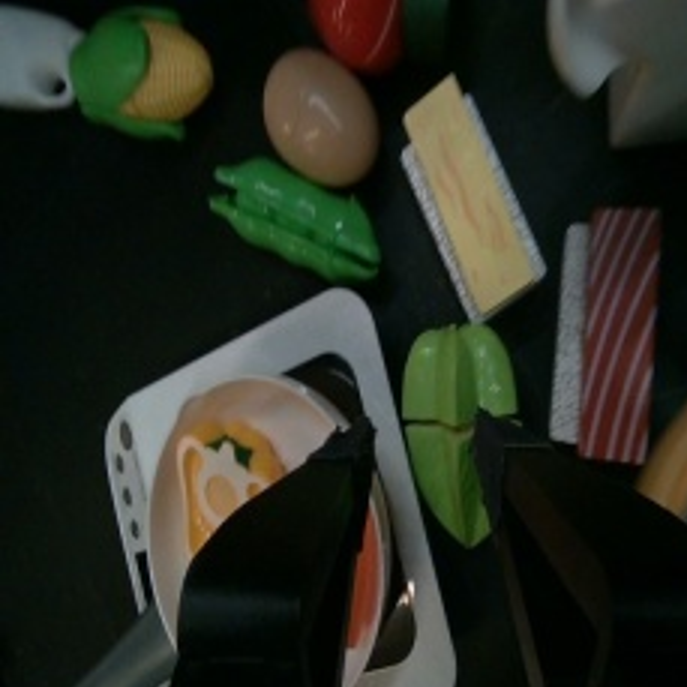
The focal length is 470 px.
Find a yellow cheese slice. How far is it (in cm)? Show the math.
Location: (472, 193)
Endpoints: (426, 215), (506, 180)
Apparent span = √((506 − 426)² + (215 − 180)²) = 87 px
Actual span ≈ 3.7 cm
Depth = focal length × actual span / apparent span = 470 × 3.7 / 87 = 20.0 cm
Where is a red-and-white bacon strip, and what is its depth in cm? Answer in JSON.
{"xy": [607, 301], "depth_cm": 19.1}
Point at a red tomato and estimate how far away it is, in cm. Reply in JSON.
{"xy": [361, 25], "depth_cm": 21.5}
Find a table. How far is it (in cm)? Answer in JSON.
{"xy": [124, 331], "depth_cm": 28.5}
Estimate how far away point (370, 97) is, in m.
0.24
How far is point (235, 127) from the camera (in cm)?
26.3
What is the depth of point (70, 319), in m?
0.29
